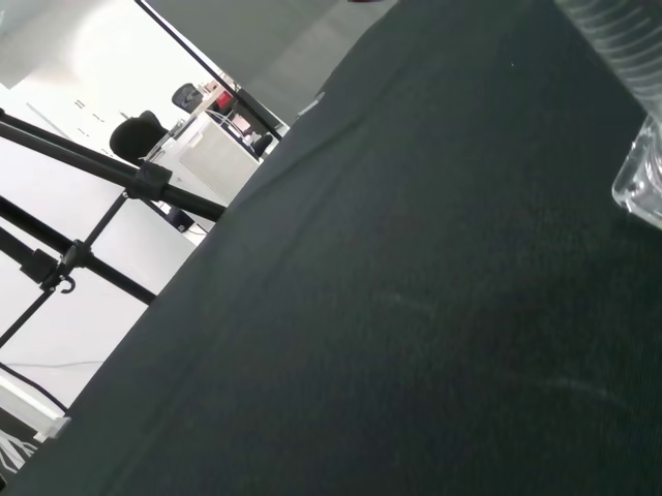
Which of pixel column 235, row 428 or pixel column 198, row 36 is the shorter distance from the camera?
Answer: pixel column 235, row 428
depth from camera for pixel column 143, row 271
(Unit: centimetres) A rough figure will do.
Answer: 238
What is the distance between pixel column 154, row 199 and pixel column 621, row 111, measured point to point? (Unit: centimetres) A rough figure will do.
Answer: 55
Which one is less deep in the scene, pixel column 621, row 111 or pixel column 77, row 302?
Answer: pixel column 621, row 111
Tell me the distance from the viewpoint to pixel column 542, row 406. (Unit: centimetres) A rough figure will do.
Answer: 14
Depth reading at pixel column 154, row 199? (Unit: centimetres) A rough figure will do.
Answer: 68
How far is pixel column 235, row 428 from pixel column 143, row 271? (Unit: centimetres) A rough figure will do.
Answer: 223
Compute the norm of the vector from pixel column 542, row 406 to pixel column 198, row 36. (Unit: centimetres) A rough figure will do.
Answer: 239
